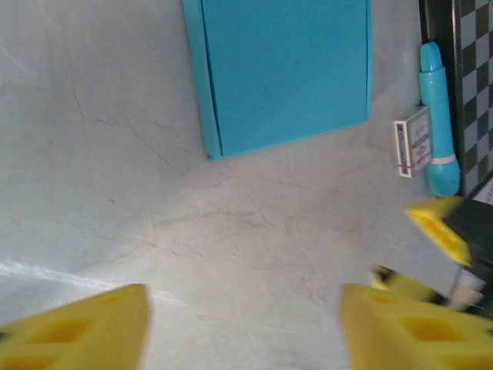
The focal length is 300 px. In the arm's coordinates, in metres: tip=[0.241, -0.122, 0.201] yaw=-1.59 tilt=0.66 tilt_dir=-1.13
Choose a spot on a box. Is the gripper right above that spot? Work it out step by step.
Box: at (284, 69)
Spot straight below the gripper: (112, 197)
Offset right in the picture ~ 0.147 m
Offset up in the picture ~ 0.106 m
Picture right, in the arm's axes = (cos(yaw), sin(yaw)) = (cos(-1.59), sin(-1.59)) = (-0.019, -1.000)
Picture up, in the arm's axes = (-sin(yaw), cos(yaw)) = (1.000, -0.019)
Move = offset right * picture right + offset up * picture up = 0.147 * (-0.019, -1.000) + 0.106 * (1.000, -0.019) = (0.103, -0.149) m
Goal = tip + move = (0.241, -0.122) + (0.103, -0.149) = (0.344, -0.271) m
Distance to move = sqrt(0.103**2 + (-0.149)**2) = 0.181 m
Lined up (within 0.02 m)? 0.181 >= 0.02, so no
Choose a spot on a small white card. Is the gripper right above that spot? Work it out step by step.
Small white card: at (412, 146)
Spot straight below the gripper: (112, 197)
Offset right in the picture ~ 0.398 m
Offset up in the picture ~ 0.029 m
Picture right, in the arm's axes = (cos(yaw), sin(yaw)) = (cos(-1.59), sin(-1.59)) = (-0.019, -1.000)
Picture up, in the arm's axes = (-sin(yaw), cos(yaw)) = (1.000, -0.019)
Move = offset right * picture right + offset up * picture up = 0.398 * (-0.019, -1.000) + 0.029 * (1.000, -0.019) = (0.021, -0.399) m
Goal = tip + move = (0.241, -0.122) + (0.021, -0.399) = (0.262, -0.521) m
Distance to move = sqrt(0.021**2 + (-0.399)**2) = 0.400 m
Lined up (within 0.02 m)? 0.400 >= 0.02, so no
